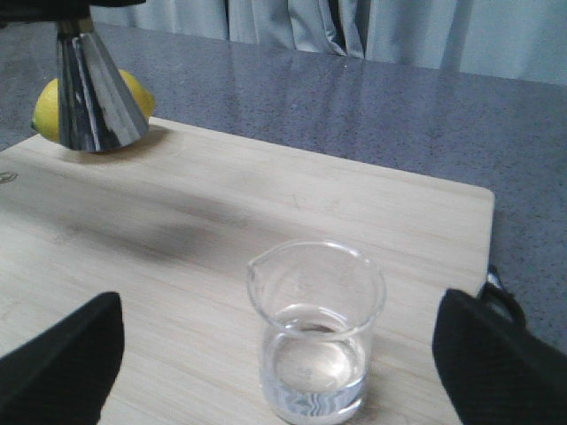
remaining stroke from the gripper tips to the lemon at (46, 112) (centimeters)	23.0
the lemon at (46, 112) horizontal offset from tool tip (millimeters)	left 175
